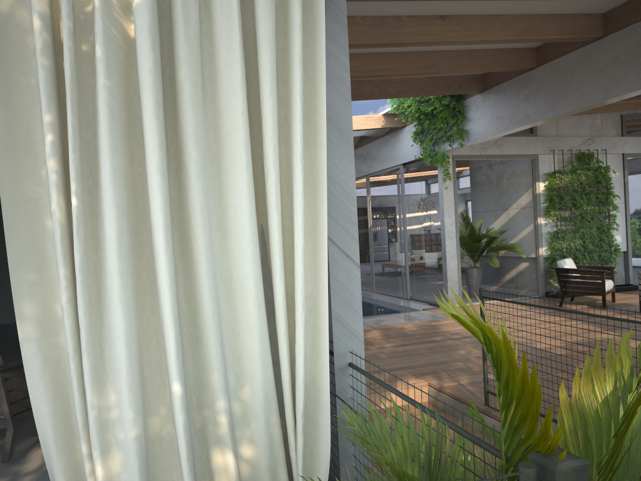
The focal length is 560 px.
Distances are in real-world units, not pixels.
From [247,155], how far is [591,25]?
18.4ft

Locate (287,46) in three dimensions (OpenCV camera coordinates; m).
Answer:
(-0.13, -0.75, 2.14)

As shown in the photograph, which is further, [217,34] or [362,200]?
[362,200]

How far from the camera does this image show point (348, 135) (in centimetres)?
234

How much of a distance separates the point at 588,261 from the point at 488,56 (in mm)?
5105

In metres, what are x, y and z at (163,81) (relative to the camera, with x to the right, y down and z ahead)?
(-0.57, -0.58, 2.02)

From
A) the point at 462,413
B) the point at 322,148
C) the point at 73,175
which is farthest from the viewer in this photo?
the point at 322,148

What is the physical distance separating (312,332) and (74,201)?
1006 mm

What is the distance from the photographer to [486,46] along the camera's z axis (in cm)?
689

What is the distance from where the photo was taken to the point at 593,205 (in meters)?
10.5

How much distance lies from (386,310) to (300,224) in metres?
8.37

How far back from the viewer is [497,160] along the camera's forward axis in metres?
10.1

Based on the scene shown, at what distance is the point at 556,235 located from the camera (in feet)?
33.5

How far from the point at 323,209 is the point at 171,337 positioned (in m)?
0.74

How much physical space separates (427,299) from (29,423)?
24.7 ft

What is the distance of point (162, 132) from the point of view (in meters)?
1.89

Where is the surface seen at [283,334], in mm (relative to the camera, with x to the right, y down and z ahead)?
(-142, 360, 2121)

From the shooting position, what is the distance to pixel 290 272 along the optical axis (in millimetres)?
2214

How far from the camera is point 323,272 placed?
2.17 metres

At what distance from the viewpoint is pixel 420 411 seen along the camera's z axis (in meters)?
1.50

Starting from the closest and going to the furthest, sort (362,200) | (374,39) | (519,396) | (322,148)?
1. (519,396)
2. (322,148)
3. (374,39)
4. (362,200)

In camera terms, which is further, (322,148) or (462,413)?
(322,148)
